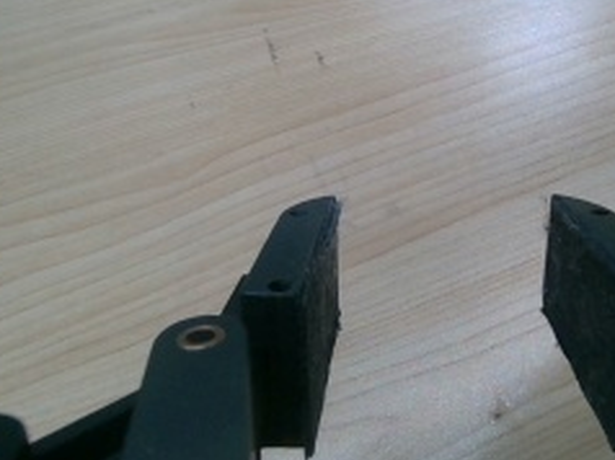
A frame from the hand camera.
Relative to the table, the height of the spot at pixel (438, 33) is 0.0 cm.
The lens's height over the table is 16.3 cm.
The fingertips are 6.9 cm off the table.
